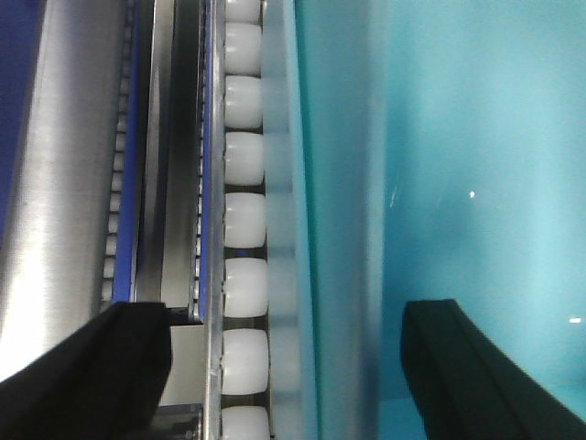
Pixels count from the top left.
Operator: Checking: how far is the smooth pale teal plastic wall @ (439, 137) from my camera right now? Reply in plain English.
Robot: Its depth is about 21.9 cm.
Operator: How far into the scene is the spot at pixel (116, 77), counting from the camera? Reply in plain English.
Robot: Approximately 24.4 cm.
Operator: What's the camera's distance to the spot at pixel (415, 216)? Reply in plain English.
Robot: 21.8 cm.
